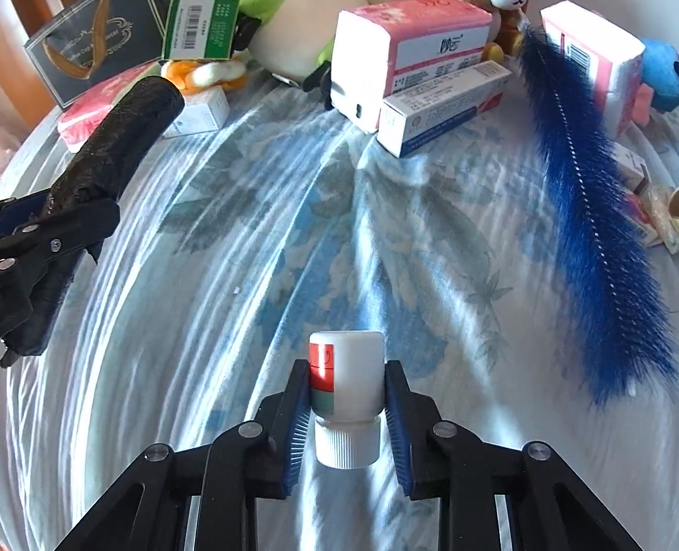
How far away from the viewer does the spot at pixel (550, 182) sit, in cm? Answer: 17.0 centimetres
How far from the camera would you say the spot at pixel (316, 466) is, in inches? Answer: 4.6 inches
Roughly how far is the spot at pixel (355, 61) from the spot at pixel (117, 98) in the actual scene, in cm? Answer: 22.8 centimetres
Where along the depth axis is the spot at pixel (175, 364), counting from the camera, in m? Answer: 0.141 metres
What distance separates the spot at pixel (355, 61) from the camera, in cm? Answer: 14.8 centimetres
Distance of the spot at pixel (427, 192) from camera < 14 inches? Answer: Yes
